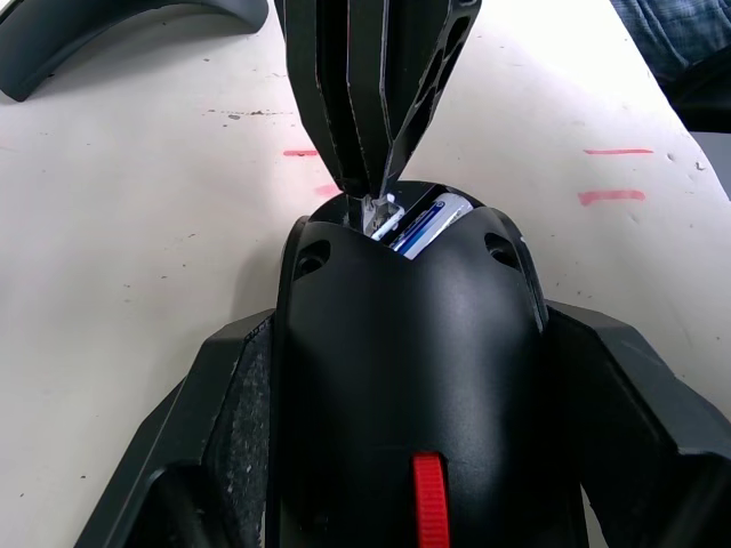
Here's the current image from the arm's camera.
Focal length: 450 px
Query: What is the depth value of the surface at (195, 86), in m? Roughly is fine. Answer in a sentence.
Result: The depth of the surface at (195, 86) is 0.17 metres.
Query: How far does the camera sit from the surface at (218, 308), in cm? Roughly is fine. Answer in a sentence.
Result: Seen from the camera, the surface at (218, 308) lies at a depth of 11 centimetres.
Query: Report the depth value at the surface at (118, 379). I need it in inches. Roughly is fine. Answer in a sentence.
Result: Along the camera's viewing axis, the surface at (118, 379) is 4 inches out.
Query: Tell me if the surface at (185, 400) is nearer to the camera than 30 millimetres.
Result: No.
